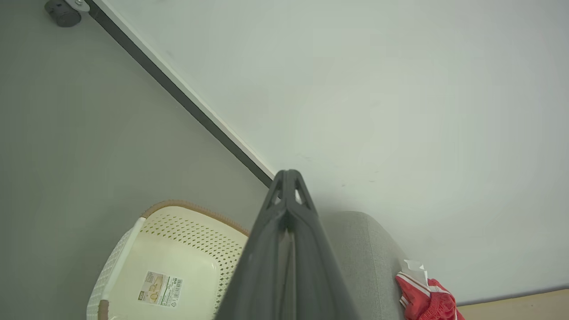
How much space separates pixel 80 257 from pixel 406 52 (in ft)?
2.579

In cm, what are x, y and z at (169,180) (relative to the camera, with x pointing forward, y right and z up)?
(54.4, -29.6, -2.7)

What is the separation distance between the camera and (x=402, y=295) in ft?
1.730

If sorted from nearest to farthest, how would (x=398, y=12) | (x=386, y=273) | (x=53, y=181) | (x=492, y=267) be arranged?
1. (x=53, y=181)
2. (x=398, y=12)
3. (x=386, y=273)
4. (x=492, y=267)

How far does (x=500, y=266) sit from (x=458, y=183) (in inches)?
25.32

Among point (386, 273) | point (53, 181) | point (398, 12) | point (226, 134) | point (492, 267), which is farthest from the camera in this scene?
point (492, 267)

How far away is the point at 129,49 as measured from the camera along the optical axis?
56.7 centimetres

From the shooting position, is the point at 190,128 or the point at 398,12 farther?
the point at 190,128

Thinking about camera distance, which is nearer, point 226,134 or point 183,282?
point 183,282

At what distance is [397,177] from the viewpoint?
0.730 m

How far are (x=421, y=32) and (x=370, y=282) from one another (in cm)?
60.1

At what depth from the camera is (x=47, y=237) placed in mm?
329

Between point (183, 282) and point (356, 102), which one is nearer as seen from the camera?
point (183, 282)

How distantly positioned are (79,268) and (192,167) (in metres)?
0.331

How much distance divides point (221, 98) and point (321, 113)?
29.6cm

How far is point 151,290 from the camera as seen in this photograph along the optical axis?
1.394 ft

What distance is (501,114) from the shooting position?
0.552 m

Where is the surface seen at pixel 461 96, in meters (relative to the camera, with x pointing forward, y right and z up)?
(0.542, 0.457, 0.191)

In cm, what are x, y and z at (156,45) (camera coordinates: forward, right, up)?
(56.0, -34.5, 33.5)

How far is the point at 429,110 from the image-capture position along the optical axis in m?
0.575

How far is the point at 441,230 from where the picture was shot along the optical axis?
86.1cm

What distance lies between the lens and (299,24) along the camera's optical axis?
49.2 centimetres

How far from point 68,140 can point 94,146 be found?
4.2 cm
